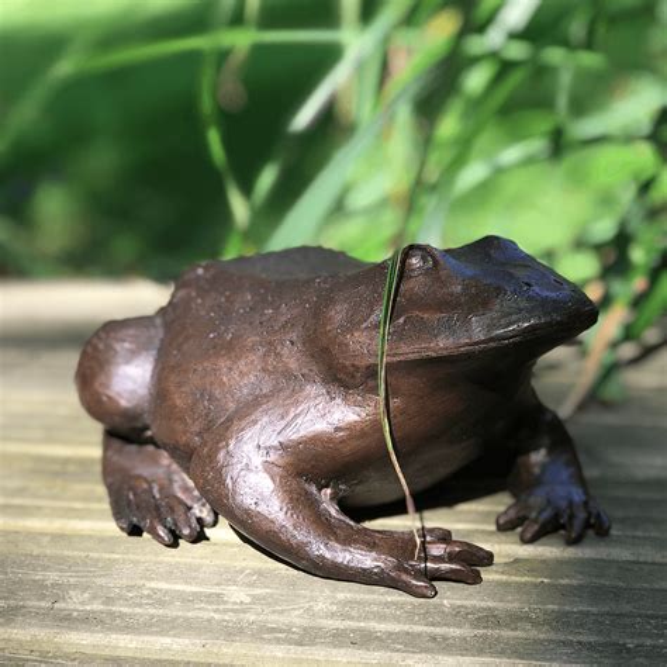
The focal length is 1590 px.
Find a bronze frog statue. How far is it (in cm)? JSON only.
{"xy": [313, 405], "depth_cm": 52.4}
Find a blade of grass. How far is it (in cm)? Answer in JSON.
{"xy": [383, 382], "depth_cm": 50.0}
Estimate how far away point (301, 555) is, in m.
0.51
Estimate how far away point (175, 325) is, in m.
0.58
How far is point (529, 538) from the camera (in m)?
0.55
